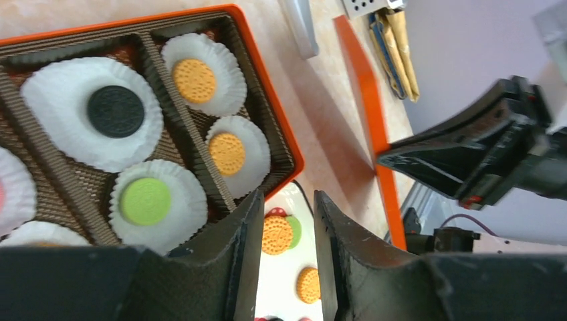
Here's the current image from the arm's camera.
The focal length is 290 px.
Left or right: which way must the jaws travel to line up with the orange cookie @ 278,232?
left
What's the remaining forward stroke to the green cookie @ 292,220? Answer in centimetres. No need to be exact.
11 cm
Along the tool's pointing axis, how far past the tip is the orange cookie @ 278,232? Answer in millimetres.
85 mm
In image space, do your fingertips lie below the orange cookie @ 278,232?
no
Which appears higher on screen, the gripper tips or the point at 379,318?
the gripper tips
